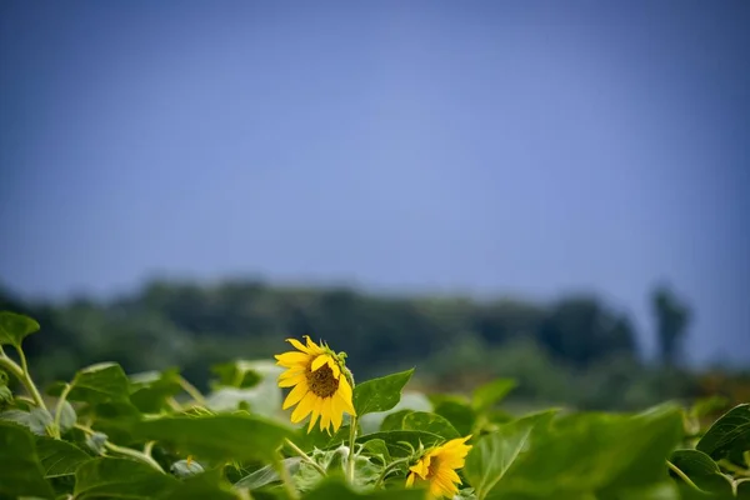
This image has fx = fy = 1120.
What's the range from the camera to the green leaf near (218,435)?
Approximately 4 feet
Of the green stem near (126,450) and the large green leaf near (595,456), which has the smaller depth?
The large green leaf
